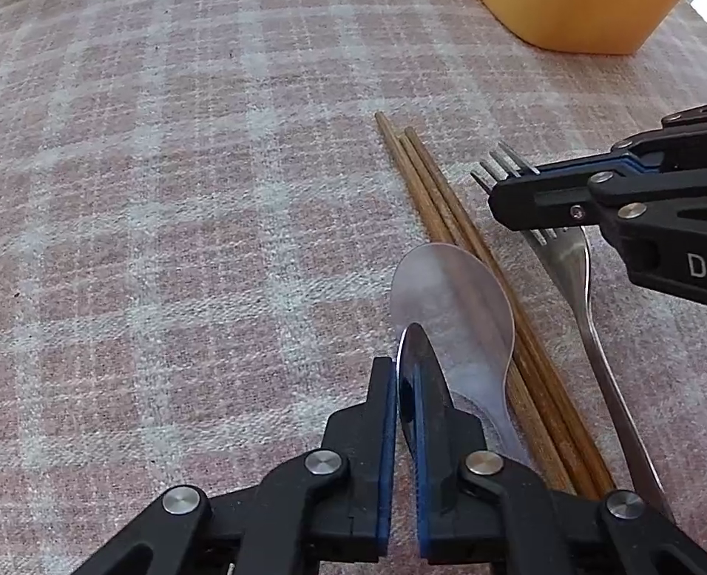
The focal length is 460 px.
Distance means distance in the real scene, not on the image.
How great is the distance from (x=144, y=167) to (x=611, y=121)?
229 mm

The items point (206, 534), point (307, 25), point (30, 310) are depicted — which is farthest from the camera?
point (307, 25)

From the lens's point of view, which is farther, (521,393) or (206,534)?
(521,393)

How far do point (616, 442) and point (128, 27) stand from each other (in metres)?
0.296

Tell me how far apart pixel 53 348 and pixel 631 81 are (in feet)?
1.081

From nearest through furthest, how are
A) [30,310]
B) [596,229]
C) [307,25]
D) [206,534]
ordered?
[206,534] → [30,310] → [596,229] → [307,25]

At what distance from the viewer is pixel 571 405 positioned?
0.137 meters

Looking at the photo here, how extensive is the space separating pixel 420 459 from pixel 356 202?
0.104 m

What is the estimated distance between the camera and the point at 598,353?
0.152 m

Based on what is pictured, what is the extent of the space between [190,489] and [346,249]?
10.2cm

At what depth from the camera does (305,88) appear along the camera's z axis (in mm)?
186

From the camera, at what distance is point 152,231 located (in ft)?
0.499

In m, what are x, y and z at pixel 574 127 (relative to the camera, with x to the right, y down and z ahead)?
(0.109, -0.079, 0.198)

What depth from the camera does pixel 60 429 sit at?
121 mm

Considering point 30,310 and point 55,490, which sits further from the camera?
point 30,310

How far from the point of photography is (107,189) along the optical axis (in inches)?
6.15

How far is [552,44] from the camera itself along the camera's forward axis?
0.217m

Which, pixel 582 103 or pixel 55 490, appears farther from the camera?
pixel 582 103

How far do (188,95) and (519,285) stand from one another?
15.8 centimetres

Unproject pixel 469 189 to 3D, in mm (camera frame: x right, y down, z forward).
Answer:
(46, -39, 174)

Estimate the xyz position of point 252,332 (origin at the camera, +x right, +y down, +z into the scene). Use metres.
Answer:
(-0.032, 0.014, 0.143)

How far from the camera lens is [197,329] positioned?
14.1 cm

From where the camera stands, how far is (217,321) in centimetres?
14.3
